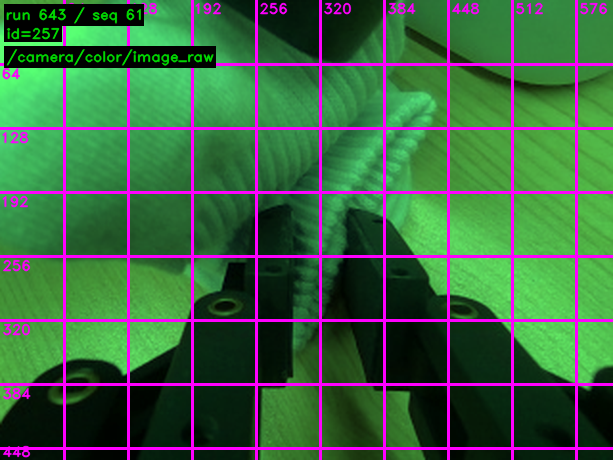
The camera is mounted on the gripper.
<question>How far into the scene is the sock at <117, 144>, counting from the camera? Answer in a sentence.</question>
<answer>Relative to the camera, the sock at <117, 144> sits at a depth of 5.8 cm.</answer>
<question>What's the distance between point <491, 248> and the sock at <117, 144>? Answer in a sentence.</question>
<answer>Taking depth into account, point <491, 248> and the sock at <117, 144> are 9.8 cm apart.</answer>
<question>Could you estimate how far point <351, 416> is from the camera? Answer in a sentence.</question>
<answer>The depth of point <351, 416> is 9.9 cm.</answer>
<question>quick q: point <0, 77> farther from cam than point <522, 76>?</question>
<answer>no</answer>
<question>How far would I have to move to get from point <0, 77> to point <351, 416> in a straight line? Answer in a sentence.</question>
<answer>Going straight from point <0, 77> to point <351, 416> covers 9.5 cm.</answer>
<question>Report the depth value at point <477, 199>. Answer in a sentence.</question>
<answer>Along the camera's viewing axis, point <477, 199> is 12.3 cm out.</answer>
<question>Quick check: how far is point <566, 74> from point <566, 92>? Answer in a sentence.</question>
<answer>The actual distance between point <566, 74> and point <566, 92> is close to 1.1 cm.</answer>
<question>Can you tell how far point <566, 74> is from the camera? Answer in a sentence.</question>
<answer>Point <566, 74> lies at roughly 12.8 cm from the camera.</answer>
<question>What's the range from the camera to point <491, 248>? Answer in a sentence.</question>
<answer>Point <491, 248> appears at a camera distance of 11.6 cm.</answer>
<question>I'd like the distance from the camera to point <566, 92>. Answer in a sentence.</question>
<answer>Seen from the camera, point <566, 92> lies at a depth of 13.7 cm.</answer>
